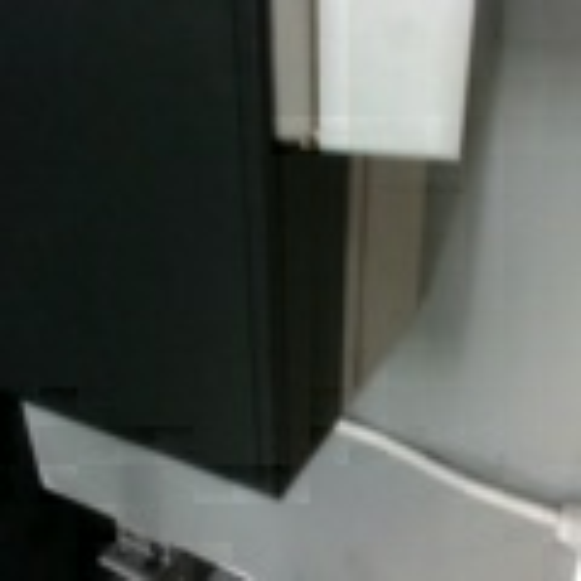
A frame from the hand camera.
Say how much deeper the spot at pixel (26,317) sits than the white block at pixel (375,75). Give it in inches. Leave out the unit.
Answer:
3.2
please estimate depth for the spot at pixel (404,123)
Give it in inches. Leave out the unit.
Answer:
6.0
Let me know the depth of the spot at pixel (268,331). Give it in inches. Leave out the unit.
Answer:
7.4
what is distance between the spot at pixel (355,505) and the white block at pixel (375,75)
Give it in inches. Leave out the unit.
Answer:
10.6
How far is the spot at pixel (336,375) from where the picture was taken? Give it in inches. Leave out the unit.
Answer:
9.1
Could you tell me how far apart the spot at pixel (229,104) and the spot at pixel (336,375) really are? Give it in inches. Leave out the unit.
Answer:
3.9
